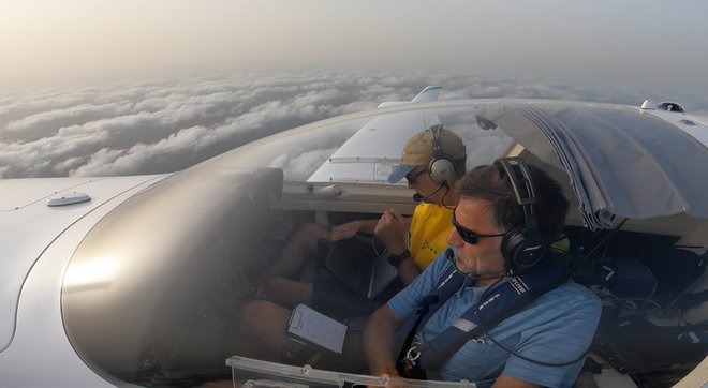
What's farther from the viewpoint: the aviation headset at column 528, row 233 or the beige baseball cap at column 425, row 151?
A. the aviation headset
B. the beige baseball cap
B
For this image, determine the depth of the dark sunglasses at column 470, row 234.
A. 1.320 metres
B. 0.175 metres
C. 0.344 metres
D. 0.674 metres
A
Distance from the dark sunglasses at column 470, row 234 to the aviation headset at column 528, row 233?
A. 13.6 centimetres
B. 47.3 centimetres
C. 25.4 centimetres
A
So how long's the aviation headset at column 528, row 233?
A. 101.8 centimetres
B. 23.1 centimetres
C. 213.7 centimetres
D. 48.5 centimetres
B
